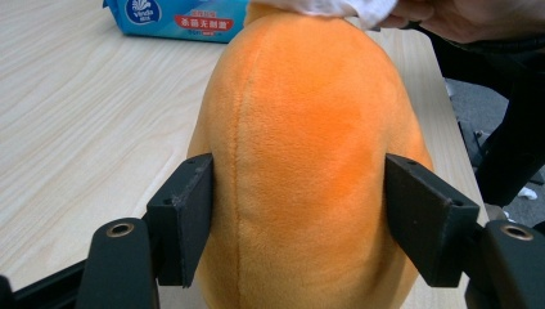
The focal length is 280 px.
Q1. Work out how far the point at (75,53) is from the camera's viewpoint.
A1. about 27.7 cm

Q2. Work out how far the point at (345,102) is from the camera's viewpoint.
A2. about 8.4 cm

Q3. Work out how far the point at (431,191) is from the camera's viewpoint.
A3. about 6.9 cm

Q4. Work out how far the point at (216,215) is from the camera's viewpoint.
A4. about 8.3 cm

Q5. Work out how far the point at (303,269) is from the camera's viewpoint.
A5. about 7.3 cm

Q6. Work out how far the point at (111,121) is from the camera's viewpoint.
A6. about 21.9 cm

